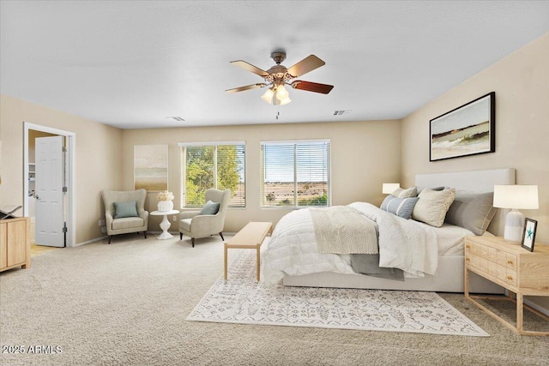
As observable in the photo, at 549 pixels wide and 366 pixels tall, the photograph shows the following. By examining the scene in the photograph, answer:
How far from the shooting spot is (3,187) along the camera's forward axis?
350 centimetres

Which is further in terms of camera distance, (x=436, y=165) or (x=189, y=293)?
(x=436, y=165)

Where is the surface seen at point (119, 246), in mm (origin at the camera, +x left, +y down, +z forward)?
(2902, 1190, 4711)

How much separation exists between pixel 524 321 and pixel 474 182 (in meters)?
1.50

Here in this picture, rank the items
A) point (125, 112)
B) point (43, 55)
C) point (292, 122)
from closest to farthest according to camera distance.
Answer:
point (43, 55) < point (125, 112) < point (292, 122)

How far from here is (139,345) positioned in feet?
6.07

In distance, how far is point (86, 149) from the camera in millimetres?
5016

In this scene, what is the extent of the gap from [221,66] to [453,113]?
320cm

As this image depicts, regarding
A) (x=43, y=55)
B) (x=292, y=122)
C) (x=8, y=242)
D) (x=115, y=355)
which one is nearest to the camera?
(x=115, y=355)

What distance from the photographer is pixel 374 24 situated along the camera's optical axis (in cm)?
208

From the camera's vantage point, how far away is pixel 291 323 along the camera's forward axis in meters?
2.13

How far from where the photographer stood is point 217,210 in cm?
504

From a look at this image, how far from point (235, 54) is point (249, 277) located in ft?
8.34

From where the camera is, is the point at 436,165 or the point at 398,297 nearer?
the point at 398,297

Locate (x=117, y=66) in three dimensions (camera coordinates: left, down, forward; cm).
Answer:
(173, -129, 278)

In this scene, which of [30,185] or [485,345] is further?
[30,185]

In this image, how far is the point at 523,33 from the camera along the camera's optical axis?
2.21 m

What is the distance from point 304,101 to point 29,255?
4.64m

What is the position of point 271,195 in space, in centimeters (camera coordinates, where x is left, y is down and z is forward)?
(7, 30, 579)

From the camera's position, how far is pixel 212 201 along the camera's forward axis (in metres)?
5.31

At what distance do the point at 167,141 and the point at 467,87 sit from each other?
5.68m

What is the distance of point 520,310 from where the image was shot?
6.45 feet

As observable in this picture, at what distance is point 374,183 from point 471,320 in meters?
3.50
